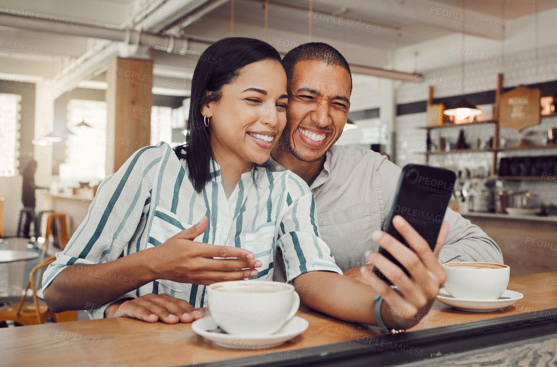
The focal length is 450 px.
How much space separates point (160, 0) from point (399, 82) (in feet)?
16.4

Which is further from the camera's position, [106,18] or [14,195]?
[14,195]

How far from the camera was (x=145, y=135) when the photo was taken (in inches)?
241

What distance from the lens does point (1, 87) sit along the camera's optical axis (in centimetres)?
1008

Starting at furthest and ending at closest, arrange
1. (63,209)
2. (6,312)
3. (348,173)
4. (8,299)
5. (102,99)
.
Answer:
(102,99)
(63,209)
(8,299)
(6,312)
(348,173)

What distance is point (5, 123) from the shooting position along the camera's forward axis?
10242 mm

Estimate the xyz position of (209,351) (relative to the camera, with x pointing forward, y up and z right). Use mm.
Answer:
(640, -238, -98)

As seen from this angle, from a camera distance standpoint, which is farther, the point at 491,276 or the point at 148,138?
the point at 148,138

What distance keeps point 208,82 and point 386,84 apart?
26.2 feet

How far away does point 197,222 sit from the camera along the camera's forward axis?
44.8 inches

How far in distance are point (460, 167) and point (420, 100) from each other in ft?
4.84

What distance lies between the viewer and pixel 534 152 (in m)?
6.64

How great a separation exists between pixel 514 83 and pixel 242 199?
698cm

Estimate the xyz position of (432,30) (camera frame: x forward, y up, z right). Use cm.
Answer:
(729, 247, 249)

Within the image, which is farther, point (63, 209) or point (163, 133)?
point (163, 133)

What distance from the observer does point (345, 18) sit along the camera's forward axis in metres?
6.75

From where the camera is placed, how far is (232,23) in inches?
222

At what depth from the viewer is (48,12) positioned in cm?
614

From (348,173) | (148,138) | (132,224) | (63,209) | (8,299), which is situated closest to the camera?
(132,224)

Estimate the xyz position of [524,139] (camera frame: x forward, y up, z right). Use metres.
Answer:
(6.59, 0.64, 3.59)

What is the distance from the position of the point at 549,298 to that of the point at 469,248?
345 mm

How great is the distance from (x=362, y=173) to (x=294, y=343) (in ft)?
3.19

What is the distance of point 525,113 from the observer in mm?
6473
